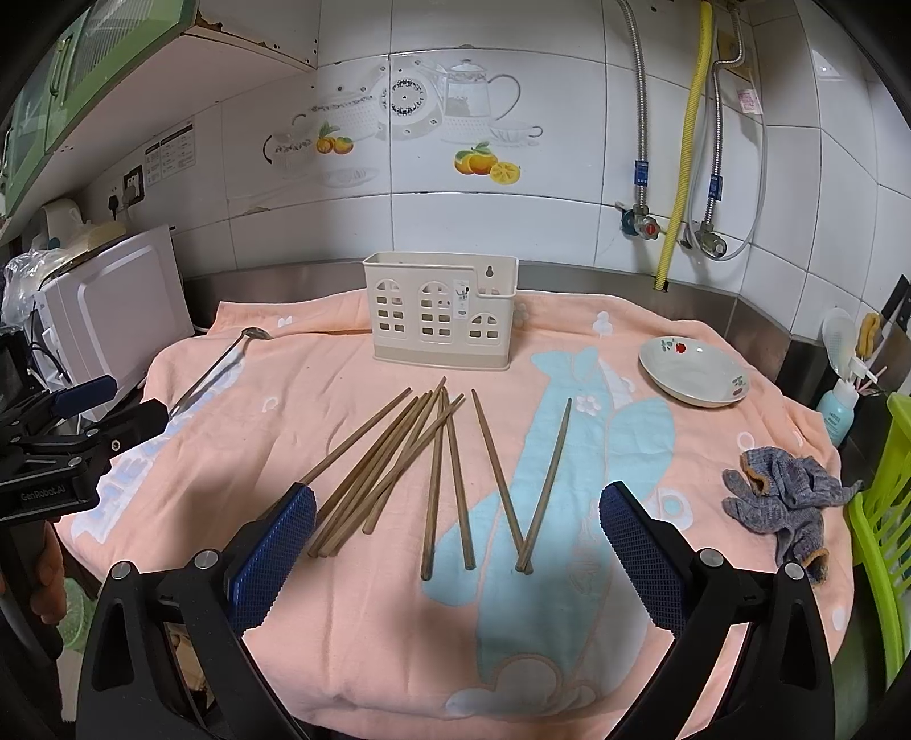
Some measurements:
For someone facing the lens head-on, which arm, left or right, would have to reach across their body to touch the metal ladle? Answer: Left.
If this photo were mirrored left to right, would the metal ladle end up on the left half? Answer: No.
